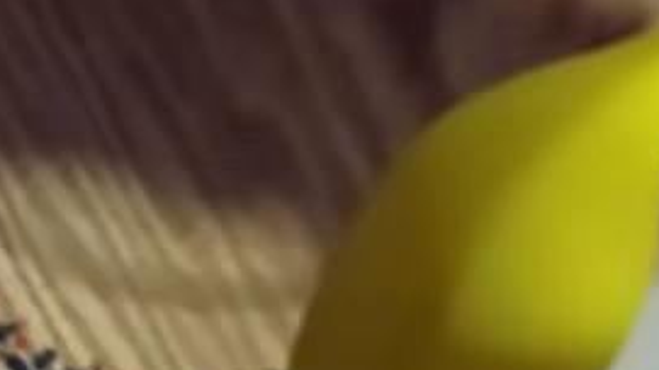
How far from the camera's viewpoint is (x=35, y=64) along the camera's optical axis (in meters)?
0.209

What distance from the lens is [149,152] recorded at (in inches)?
8.77

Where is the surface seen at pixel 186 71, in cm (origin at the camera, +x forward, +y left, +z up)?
(21.8, 3.4, 2.6)

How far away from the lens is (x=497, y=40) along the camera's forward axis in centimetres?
22.9

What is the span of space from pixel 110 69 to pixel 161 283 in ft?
0.183

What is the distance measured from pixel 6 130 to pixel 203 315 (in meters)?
0.069

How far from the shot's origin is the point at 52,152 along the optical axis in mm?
217

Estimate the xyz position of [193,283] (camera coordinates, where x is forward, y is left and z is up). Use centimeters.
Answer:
(23.6, 3.4, -2.5)

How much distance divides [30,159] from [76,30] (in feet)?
0.107

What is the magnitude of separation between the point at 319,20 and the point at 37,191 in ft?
0.256

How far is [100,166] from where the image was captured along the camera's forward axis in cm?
22.1

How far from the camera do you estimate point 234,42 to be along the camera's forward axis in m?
0.217

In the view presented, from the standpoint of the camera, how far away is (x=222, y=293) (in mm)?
239

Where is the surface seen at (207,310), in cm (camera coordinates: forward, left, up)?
(23.9, 3.1, -3.2)

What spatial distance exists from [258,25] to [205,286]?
0.220 ft

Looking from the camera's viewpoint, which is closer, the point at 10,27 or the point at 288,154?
the point at 10,27

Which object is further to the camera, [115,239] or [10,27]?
[115,239]

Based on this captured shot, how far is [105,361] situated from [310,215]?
65mm

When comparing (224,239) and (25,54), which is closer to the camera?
(25,54)

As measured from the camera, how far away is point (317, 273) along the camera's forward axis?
9.56 inches

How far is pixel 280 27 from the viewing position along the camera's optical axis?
21.8 centimetres
